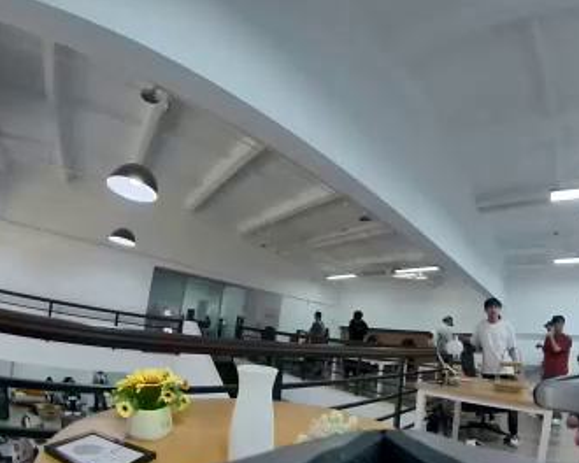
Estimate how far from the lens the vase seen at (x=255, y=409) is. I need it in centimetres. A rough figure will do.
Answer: About 40 centimetres.
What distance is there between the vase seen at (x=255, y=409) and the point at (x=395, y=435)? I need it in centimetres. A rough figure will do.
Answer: About 41 centimetres, straight-line.
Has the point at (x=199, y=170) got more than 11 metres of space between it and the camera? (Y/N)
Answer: N
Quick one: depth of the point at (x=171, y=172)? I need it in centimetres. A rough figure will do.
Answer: Maybe 497 centimetres.
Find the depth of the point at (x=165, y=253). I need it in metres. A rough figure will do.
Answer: It's about 5.83 metres away.
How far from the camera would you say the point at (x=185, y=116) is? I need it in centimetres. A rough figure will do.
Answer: Depth: 372 centimetres.
